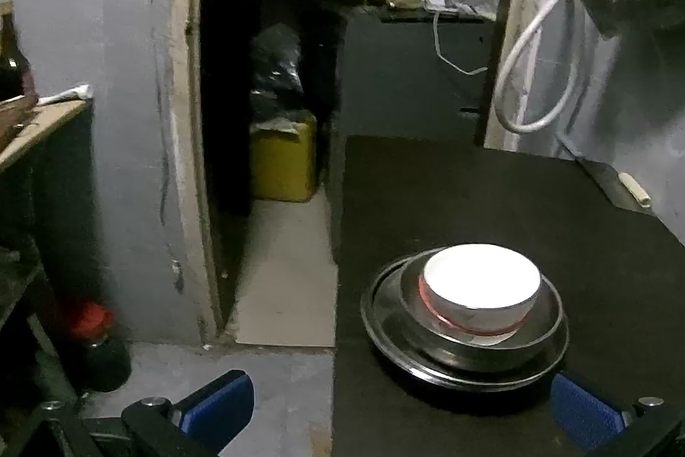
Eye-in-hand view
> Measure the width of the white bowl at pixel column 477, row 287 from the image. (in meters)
0.081 meters
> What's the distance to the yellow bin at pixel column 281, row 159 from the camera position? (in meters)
1.801 meters
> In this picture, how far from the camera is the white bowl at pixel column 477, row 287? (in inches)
12.3 inches
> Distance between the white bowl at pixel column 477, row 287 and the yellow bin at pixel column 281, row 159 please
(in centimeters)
163.9 centimeters
